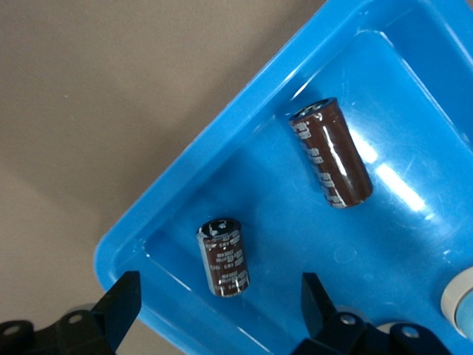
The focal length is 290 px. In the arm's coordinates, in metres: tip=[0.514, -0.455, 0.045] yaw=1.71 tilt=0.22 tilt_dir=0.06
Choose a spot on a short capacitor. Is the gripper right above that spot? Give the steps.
Short capacitor: at (222, 257)
Where the gripper would land: (223, 266)
Error right in the picture ≈ 0.000 m
Error up in the picture ≈ 0.006 m
Picture right, in the arm's axes = (cos(yaw), sin(yaw)) = (cos(1.71), sin(1.71)) = (-0.139, 0.990)
Picture up, in the arm's axes = (-sin(yaw), cos(yaw)) = (-0.990, -0.139)
Move = error right · picture right + error up · picture up = 0.000 · (-0.139, 0.990) + 0.006 · (-0.990, -0.139) = (-0.006, -0.001) m
Goal = tip + move = (0.514, -0.455) + (-0.006, -0.001) = (0.508, -0.456) m
Distance to move = √((-0.006)² + (-0.001)²) = 0.006 m
Lined up (within 0.02 m)? 0.006 < 0.02, so yes
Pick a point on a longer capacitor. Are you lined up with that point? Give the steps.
Longer capacitor: at (330, 152)
Where the gripper would land: (223, 266)
Error right in the picture ≈ 0.064 m
Error up in the picture ≈ 0.074 m
Picture right, in the arm's axes = (cos(yaw), sin(yaw)) = (cos(1.71), sin(1.71)) = (-0.139, 0.990)
Picture up, in the arm's axes = (-sin(yaw), cos(yaw)) = (-0.990, -0.139)
Move = error right · picture right + error up · picture up = 0.064 · (-0.139, 0.990) + 0.074 · (-0.990, -0.139) = (-0.082, 0.053) m
Goal = tip + move = (0.514, -0.455) + (-0.082, 0.053) = (0.432, -0.402) m
Distance to move = √((-0.082)² + 0.053²) = 0.098 m
Lined up (within 0.02 m)? 0.098 ≥ 0.02, so no
